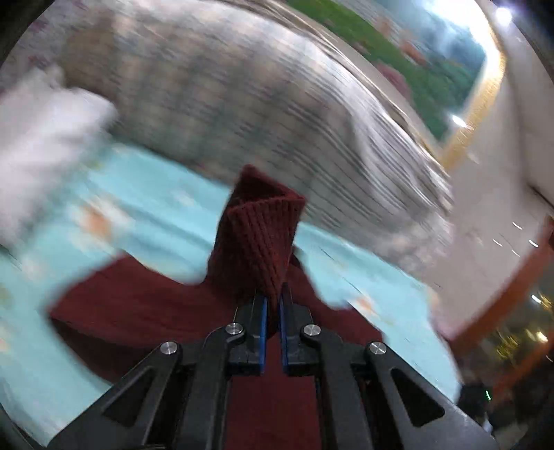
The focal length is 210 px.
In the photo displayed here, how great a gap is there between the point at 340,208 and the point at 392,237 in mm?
263

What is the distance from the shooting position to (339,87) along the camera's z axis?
33.8 centimetres

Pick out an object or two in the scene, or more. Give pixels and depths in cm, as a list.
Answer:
- blue sheet (149,204): 30.9 cm

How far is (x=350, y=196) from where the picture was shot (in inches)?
19.24

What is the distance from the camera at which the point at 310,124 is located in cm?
36.1

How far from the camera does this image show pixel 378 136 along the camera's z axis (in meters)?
0.440

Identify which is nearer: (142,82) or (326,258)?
(142,82)

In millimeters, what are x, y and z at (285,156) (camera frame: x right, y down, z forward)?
(25, -148, 399)

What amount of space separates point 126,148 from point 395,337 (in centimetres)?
77.4

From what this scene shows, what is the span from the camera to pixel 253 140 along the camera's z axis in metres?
0.369

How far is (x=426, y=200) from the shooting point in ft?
1.960

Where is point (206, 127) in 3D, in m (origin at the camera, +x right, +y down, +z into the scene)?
(-0.118, -0.188, 0.337)

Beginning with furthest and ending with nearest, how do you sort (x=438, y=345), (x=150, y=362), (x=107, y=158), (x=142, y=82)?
1. (x=438, y=345)
2. (x=107, y=158)
3. (x=142, y=82)
4. (x=150, y=362)

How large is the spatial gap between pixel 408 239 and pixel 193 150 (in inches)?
28.08

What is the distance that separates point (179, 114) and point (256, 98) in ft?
0.454

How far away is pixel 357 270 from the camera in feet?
1.806

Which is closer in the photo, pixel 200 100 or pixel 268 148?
pixel 200 100

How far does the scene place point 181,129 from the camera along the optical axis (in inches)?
12.96
